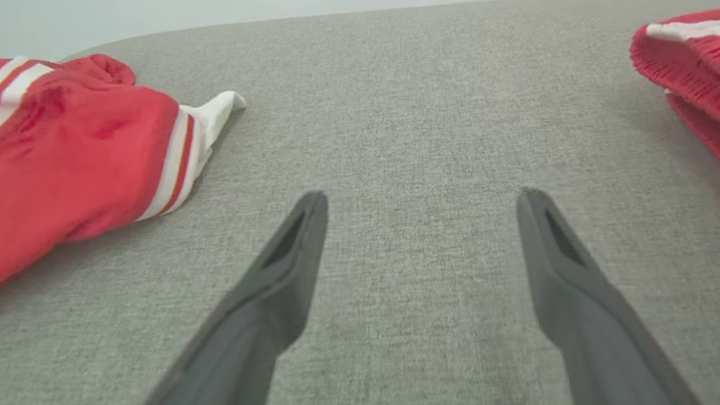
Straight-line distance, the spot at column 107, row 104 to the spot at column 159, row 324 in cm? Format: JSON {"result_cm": 10.3}
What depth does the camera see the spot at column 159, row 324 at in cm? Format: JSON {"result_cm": 18.2}
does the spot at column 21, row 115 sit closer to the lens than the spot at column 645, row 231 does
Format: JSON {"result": false}
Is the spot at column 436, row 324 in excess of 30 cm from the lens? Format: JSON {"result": false}
